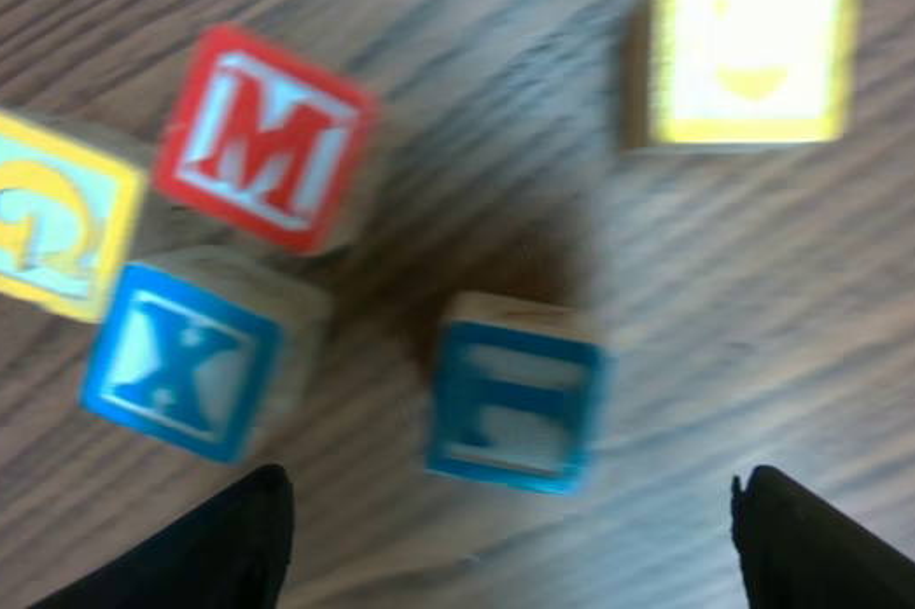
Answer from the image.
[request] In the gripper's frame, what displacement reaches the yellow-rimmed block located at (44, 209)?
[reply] left: 8.0 centimetres, then up: 4.3 centimetres, then forward: 2.3 centimetres
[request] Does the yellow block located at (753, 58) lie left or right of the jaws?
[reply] right
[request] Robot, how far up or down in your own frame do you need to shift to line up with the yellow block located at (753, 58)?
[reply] up: 6.6 centimetres
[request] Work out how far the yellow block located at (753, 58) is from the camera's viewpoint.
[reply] 9.5 centimetres
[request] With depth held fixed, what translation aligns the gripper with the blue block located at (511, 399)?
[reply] right: 0.1 centimetres, then up: 0.9 centimetres
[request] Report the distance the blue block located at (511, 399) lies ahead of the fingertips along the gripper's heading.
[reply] 1.4 centimetres
